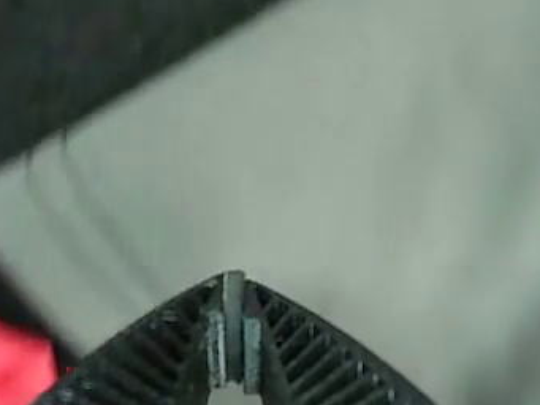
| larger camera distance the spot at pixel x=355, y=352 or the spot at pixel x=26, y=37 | The spot at pixel x=26, y=37 |
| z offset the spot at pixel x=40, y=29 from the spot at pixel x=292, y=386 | 50 mm |
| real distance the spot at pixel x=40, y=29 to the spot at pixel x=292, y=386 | 94 mm |
